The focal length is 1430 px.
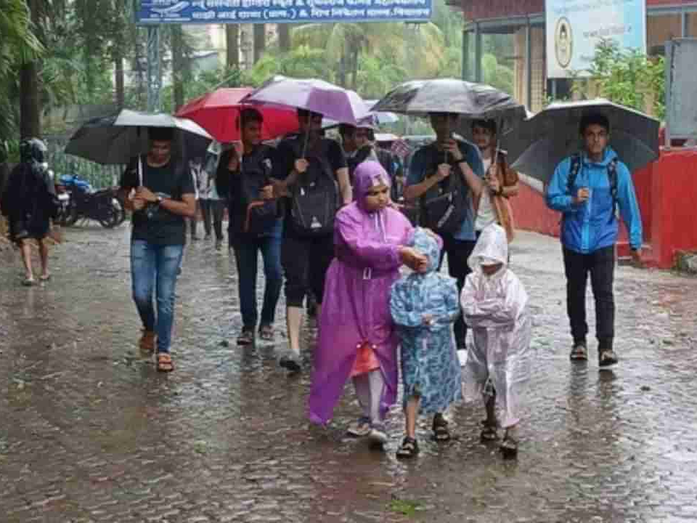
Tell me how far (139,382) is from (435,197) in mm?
2210

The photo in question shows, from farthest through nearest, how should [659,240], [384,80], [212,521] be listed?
[384,80] > [659,240] > [212,521]

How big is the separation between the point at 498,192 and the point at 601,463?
2527mm

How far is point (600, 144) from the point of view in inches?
364

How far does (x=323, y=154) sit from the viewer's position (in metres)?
9.50

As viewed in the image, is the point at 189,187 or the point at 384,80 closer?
the point at 189,187

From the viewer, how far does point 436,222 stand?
8880mm

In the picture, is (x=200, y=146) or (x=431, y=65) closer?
(x=200, y=146)

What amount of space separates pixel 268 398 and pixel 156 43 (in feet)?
58.3

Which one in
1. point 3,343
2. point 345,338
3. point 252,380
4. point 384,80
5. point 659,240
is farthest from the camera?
point 384,80

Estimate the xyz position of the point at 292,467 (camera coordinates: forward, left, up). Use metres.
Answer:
(6.93, 0.27, -1.00)

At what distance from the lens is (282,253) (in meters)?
9.54

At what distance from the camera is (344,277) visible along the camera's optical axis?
24.2 ft

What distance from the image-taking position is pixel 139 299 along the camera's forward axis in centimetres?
957

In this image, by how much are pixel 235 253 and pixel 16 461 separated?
3342 mm

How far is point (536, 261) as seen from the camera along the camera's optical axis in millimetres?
16894

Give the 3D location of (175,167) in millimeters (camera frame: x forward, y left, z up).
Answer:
(9327, 1132, 615)

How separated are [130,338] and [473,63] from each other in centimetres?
2679

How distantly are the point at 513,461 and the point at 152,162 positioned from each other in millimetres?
3510

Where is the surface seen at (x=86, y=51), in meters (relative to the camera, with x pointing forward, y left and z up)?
(26.68, 4.90, 3.92)

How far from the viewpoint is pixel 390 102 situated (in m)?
8.58

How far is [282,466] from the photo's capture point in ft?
22.8

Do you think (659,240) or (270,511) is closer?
(270,511)
